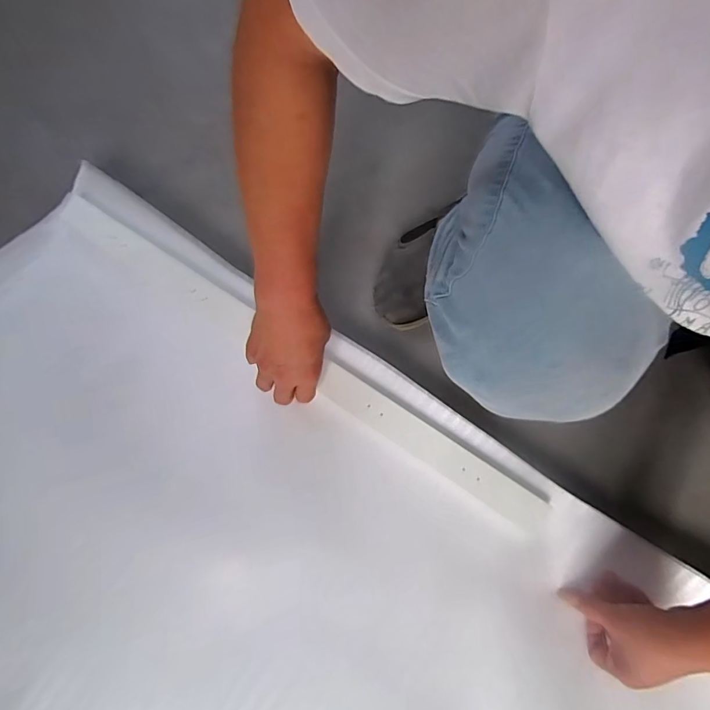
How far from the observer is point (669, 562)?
1.534ft

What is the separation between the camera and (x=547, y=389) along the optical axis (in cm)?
22.6

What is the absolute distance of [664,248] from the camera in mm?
202

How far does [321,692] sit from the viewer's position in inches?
17.37

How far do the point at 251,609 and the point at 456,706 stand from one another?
0.238 m

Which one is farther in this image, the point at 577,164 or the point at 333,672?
the point at 333,672

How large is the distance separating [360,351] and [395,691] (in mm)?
368

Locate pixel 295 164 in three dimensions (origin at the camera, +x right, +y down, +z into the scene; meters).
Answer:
(-0.044, -0.141, 0.313)

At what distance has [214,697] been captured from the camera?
43.3 centimetres

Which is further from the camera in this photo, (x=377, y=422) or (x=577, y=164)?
(x=377, y=422)

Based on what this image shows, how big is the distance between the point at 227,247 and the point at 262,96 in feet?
1.180

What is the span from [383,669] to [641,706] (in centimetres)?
28.2

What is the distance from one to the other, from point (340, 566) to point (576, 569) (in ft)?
0.870

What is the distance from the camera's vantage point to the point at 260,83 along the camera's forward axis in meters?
0.274

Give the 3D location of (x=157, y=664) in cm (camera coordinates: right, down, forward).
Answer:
(-20.2, 31.7, 43.3)

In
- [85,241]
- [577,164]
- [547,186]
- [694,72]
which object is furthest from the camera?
[85,241]

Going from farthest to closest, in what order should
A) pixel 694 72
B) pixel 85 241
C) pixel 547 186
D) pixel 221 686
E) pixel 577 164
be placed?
1. pixel 85 241
2. pixel 221 686
3. pixel 547 186
4. pixel 577 164
5. pixel 694 72

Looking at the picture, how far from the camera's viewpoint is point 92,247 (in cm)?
55.2

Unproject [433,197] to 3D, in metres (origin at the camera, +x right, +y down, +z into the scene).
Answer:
(0.115, -0.231, 0.620)

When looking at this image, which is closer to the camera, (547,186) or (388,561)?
(547,186)

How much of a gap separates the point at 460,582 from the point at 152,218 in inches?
23.37

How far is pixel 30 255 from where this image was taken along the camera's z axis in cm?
54.1

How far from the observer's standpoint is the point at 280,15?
0.823ft
